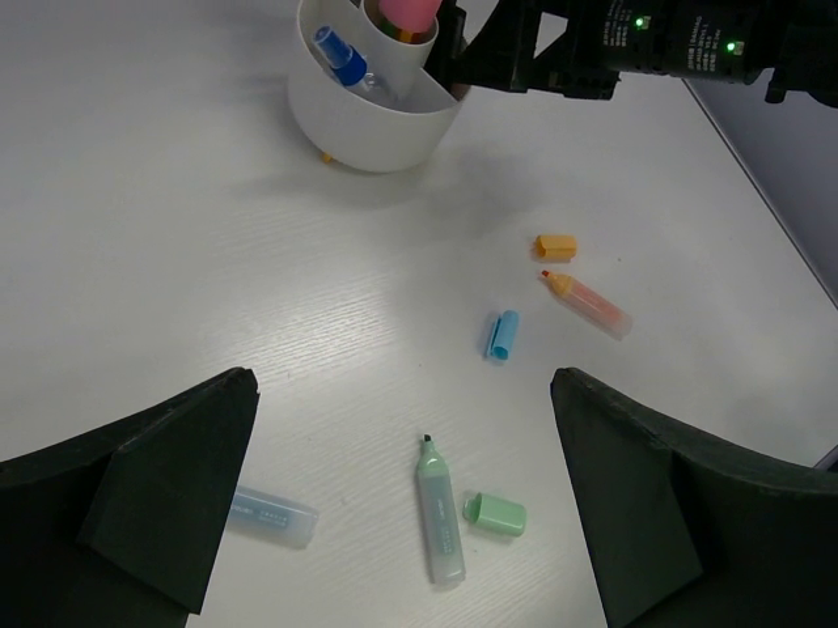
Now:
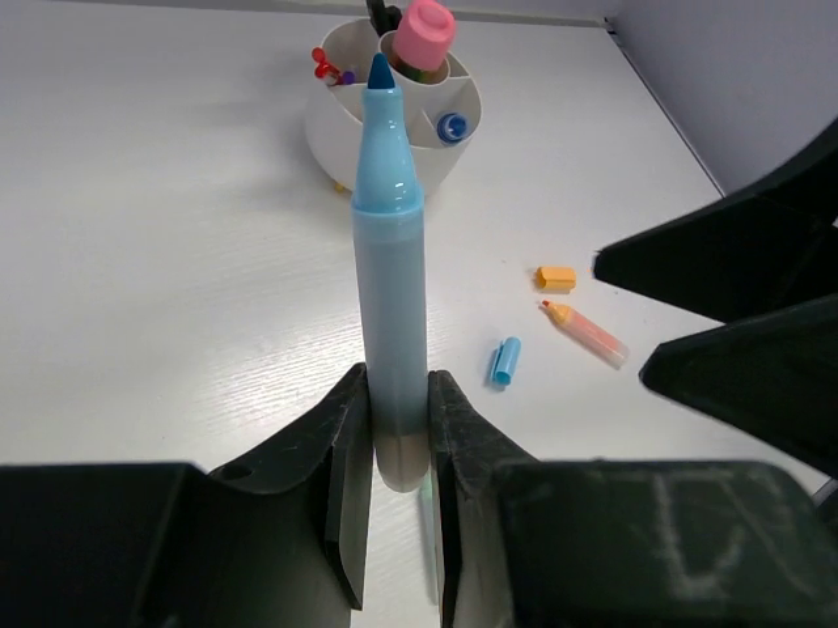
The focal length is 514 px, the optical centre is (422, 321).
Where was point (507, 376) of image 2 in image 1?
[505, 350]
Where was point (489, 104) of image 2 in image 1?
hidden
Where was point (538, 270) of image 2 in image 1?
[537, 238]
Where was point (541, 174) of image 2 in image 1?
[540, 137]
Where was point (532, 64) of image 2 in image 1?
hidden
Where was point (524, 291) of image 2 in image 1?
[522, 261]
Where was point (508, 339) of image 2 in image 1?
[506, 313]
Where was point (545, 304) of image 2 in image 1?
[544, 274]
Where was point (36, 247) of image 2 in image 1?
[10, 232]
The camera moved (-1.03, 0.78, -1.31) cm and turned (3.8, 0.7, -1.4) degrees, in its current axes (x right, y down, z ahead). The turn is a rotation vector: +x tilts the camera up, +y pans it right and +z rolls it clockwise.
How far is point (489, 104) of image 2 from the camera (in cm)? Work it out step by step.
In image 1: hidden, so can't triangulate
Depth ~ 61.3 cm
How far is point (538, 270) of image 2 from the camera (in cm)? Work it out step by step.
In image 1: (537, 238)
Lens distortion: small
Corrected for the turn = (537, 238) rotated by (-3.8, -0.7, 1.4) degrees = (531, 276)
Shift in x = 531 - 538 = -7 px, too small to triangulate
Depth ~ 51.7 cm
